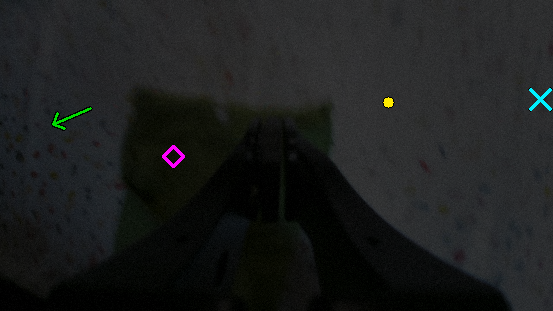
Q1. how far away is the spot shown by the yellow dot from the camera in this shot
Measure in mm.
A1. 230

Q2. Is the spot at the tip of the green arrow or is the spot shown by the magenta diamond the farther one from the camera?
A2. spot at the tip of the green arrow

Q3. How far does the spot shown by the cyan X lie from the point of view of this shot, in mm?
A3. 214

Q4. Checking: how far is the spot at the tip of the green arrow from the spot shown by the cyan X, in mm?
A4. 511

